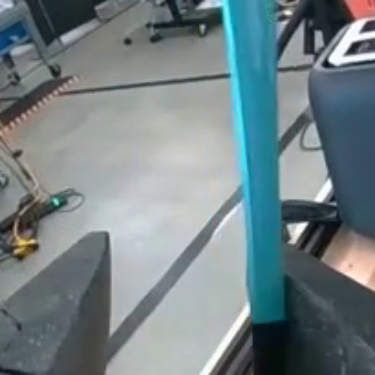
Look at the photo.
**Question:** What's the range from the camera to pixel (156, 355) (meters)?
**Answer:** about 1.77 m

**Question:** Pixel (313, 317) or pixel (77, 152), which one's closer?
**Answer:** pixel (313, 317)

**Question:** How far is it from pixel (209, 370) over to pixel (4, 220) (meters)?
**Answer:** about 2.53 m

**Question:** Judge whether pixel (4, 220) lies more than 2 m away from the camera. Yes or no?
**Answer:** yes

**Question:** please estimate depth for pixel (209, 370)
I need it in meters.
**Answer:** about 0.48 m

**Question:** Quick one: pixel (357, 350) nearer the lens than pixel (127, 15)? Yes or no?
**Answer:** yes

